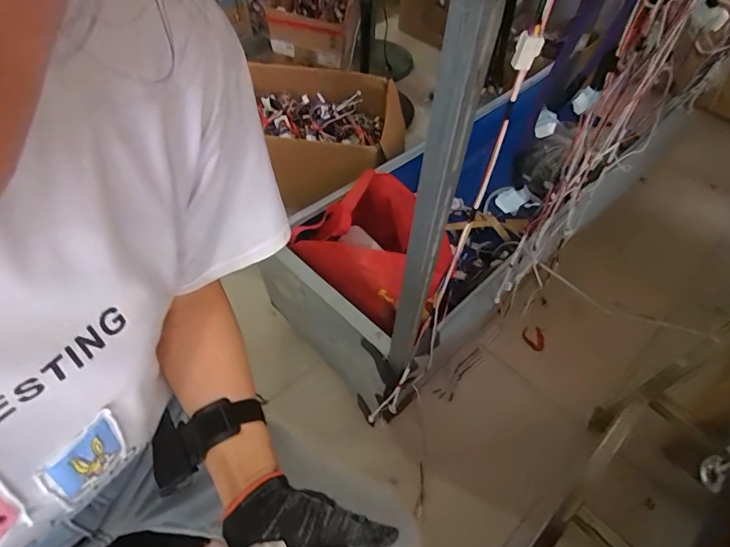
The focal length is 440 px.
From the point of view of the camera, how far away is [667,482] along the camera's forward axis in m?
1.042

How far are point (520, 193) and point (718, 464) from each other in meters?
0.350

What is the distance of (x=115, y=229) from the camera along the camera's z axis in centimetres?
23.0

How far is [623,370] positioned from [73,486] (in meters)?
1.240

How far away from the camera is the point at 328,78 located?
1.675 metres

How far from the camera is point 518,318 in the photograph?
129.1 cm

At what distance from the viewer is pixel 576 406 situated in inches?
45.20

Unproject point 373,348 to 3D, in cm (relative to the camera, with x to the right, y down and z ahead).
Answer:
(1.6, 14.6, 84.4)

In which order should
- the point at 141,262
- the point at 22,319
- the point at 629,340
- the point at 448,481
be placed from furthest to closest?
the point at 629,340 > the point at 448,481 > the point at 141,262 > the point at 22,319

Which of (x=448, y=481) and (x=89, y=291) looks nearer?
(x=89, y=291)

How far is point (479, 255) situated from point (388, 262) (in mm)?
444

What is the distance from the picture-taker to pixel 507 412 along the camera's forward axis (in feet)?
3.801

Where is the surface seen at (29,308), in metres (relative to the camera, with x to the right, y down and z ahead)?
(-0.154, 0.016, 0.197)

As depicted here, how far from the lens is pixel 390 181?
43.50 inches

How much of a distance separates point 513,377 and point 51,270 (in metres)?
1.183

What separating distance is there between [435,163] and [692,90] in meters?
1.775

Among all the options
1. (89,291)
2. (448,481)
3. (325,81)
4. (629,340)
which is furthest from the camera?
(325,81)

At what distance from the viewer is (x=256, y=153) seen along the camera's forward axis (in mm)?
336

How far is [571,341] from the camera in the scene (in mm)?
1249

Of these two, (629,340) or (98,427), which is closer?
(98,427)

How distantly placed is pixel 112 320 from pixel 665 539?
1.236 meters

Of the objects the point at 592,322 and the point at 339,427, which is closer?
the point at 339,427

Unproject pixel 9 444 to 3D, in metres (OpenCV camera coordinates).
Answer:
(-0.178, 0.086, 0.214)
